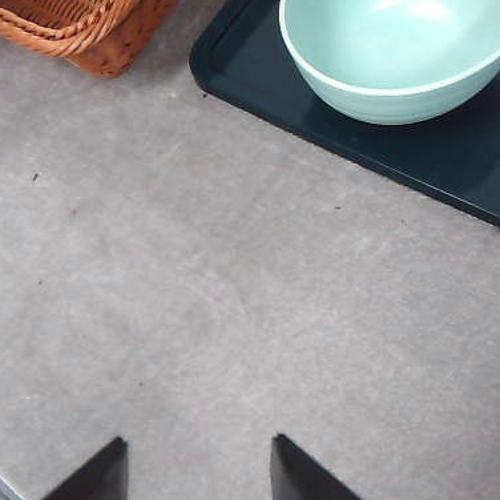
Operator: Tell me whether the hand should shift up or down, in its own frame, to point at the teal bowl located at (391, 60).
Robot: Up
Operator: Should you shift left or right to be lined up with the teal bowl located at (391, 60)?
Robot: Right
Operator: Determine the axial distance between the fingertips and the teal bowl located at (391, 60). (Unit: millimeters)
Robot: 267 millimeters
